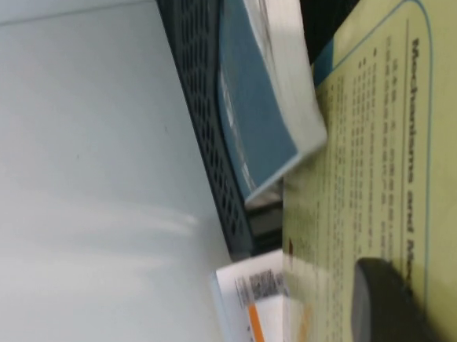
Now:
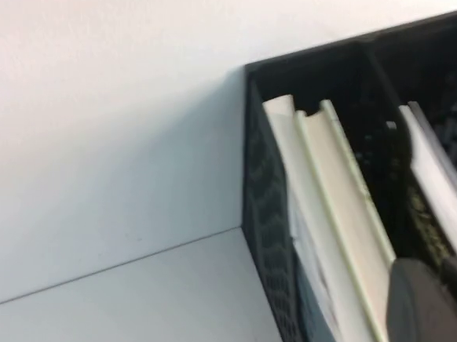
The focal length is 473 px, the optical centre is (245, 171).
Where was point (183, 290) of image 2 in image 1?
[83, 62]
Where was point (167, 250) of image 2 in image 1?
[65, 14]
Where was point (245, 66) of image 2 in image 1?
out of view
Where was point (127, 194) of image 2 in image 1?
out of view
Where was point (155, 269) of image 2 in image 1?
[49, 34]
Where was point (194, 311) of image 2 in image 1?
[96, 86]
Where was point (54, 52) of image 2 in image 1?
out of view
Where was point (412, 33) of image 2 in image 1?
out of view
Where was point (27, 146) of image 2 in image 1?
out of view
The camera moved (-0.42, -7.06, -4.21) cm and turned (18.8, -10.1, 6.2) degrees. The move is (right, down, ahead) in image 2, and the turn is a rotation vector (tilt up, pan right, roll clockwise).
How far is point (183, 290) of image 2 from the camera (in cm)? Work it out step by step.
In image 1: (83, 62)
Lens distortion: small
Without the rotation = (83, 62) rotated by (-18.8, 10.1, -6.2) degrees = (172, 233)
Shift in y = 233 − 290 = -57 px
Pixels from centre = 233 − 171 = 62 px
Depth = (focal length × move down − pixels from centre × move ahead) ÷ shift = (473 × (-7.06) − 62 × (-4.21)) ÷ (-57) = (-3339.38 − (-261.02)) ÷ (-57) = -3078.36 ÷ (-57) = 54.0 cm
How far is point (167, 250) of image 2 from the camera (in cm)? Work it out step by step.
In image 1: (65, 14)
Lens distortion: small
Without the rotation = (65, 14) rotated by (-18.8, 10.1, -6.2) degrees = (155, 192)
Shift in y = 192 − 250 = -58 px
Pixels from centre = 192 − 171 = 21 px
Depth = (focal length × move down − pixels from centre × move ahead) ÷ shift = (473 × (-7.06) − 21 × (-4.21)) ÷ (-58) = (-3339.38 − (-88.41)) ÷ (-58) = -3250.97 ÷ (-58) = 56.1 cm
